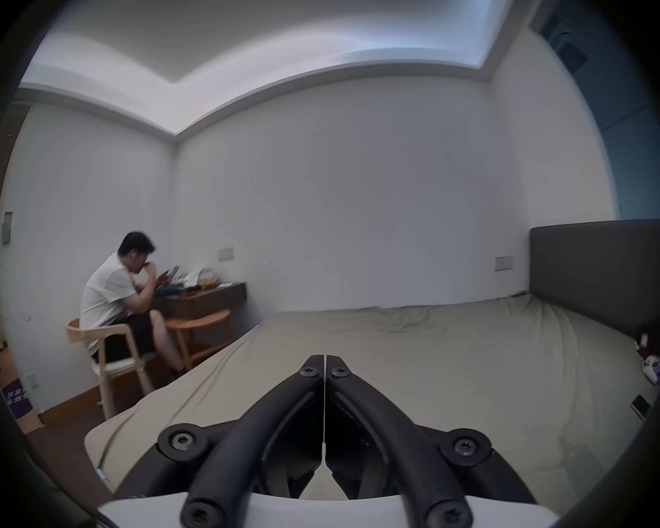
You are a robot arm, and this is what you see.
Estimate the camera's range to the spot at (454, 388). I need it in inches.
18.9 inches

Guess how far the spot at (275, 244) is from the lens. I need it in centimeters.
151.8 centimeters

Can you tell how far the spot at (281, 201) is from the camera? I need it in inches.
58.2 inches

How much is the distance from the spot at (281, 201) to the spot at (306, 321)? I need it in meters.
0.890 meters

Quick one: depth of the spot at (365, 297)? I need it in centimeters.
140.6 centimeters

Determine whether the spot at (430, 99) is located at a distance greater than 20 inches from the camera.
yep

